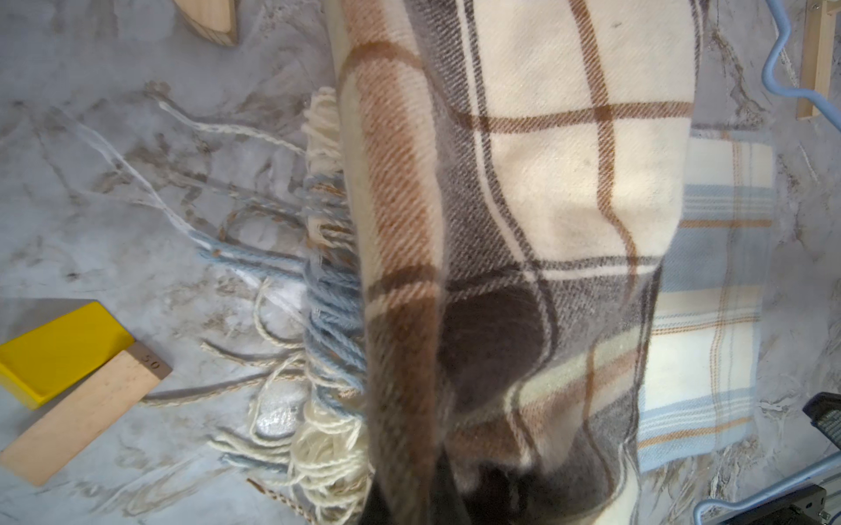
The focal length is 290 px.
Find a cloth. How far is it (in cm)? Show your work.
Position in the image: (699, 387)
Opposite edges: (692, 454), (722, 140)
Span in pixels = √((722 - 692)² + (454 - 140)²) = 315 px
Physical span ≈ 29.7 cm
Depth = focal length × physical span / span in pixels = 290 × 29.7 / 315 = 27.3 cm
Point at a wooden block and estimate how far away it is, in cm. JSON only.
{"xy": [109, 392], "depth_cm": 15.5}
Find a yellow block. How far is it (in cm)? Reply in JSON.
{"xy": [68, 336], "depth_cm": 15.1}
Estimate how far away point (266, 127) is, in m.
0.175
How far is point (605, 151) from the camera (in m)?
0.141
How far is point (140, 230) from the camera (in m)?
0.162
